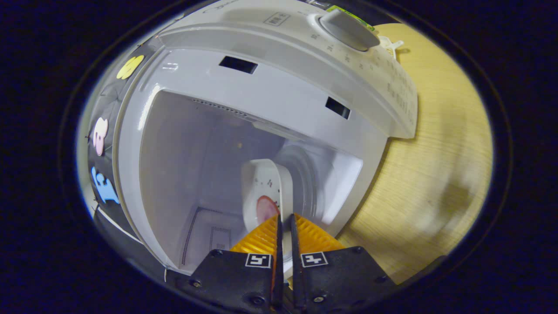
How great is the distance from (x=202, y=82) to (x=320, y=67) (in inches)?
2.81

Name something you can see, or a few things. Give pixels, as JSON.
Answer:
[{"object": "open microwave oven", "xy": [244, 144]}]

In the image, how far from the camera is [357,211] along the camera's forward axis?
5.87 inches

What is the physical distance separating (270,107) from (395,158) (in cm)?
14.8

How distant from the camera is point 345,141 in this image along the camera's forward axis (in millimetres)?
108

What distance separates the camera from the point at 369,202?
13.9cm

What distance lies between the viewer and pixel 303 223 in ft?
0.387

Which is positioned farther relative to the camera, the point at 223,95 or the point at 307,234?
the point at 307,234

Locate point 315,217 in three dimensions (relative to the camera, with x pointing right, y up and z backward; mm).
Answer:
(43, -82, -156)

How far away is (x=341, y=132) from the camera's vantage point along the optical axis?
104 millimetres

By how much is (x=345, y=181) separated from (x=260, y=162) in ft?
0.373

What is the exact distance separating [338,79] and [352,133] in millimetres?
56

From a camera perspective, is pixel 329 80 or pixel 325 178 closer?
pixel 329 80

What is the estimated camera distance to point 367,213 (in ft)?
0.443

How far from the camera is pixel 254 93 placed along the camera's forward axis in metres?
0.077

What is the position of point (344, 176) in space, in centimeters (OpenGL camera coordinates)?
(6.7, -2.0, -13.7)

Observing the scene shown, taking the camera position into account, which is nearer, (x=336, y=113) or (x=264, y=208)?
(x=336, y=113)

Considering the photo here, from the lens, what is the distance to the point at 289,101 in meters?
0.085
